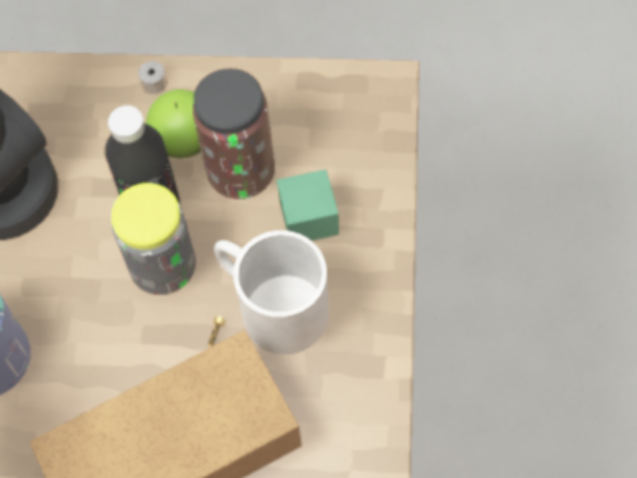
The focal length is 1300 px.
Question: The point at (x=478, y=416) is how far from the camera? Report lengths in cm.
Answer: About 217 centimetres from the camera.

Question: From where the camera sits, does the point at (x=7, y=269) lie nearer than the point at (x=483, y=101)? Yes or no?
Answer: yes

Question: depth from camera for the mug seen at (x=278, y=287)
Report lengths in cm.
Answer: About 125 centimetres.

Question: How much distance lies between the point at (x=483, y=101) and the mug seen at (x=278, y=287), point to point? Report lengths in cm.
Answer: roughly 126 centimetres

